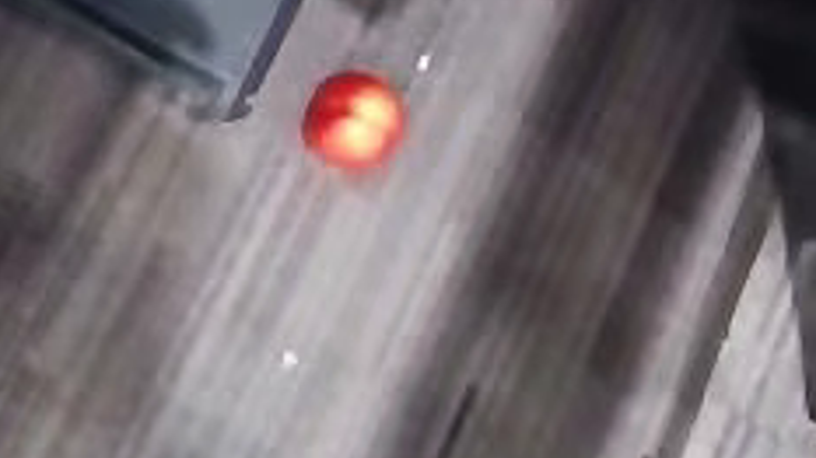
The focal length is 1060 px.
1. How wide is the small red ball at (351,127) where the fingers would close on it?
5 centimetres
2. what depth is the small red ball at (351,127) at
56 centimetres
